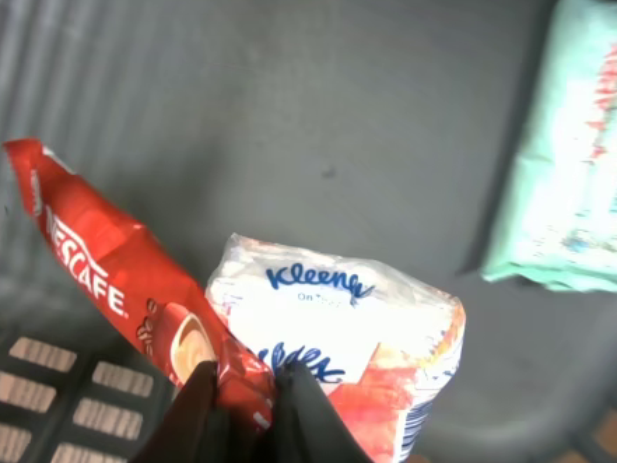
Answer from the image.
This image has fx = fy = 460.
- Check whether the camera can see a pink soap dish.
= No
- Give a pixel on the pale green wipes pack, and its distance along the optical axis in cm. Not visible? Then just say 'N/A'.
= column 610, row 155, 19.2 cm
